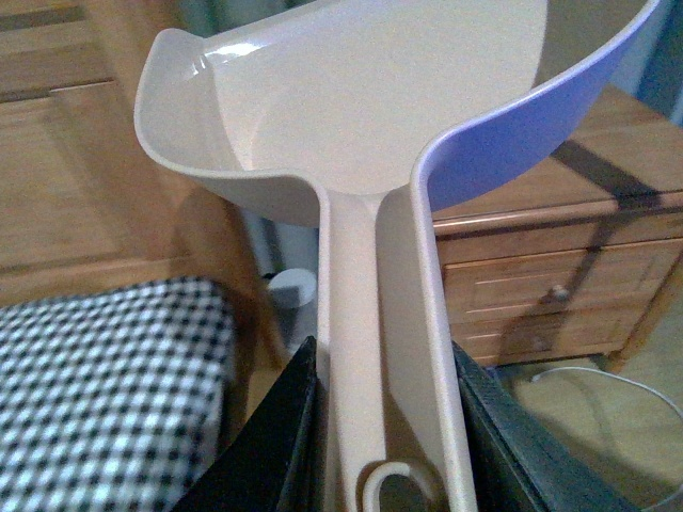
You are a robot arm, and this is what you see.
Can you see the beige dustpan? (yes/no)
yes
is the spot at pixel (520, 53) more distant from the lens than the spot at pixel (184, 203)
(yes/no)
no
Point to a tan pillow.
I can't spot any tan pillow.
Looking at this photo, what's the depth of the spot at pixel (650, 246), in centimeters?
63.1 centimetres
